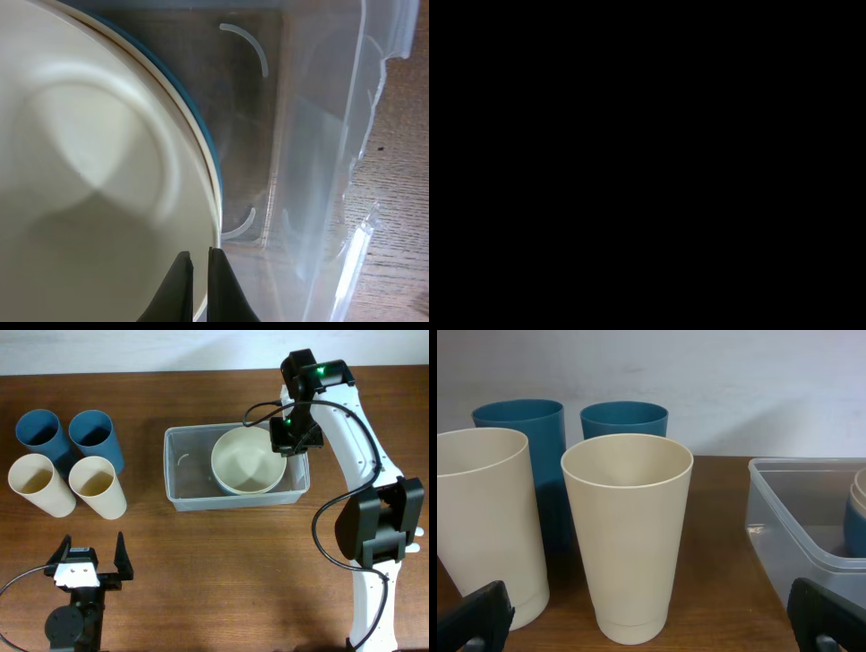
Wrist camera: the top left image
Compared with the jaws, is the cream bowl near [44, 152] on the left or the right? Left.
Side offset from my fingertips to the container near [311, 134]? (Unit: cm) Right 7.4 centimeters.
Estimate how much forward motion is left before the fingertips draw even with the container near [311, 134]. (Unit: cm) 10.0 centimeters.
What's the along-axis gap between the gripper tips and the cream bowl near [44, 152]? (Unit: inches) 3.6 inches.
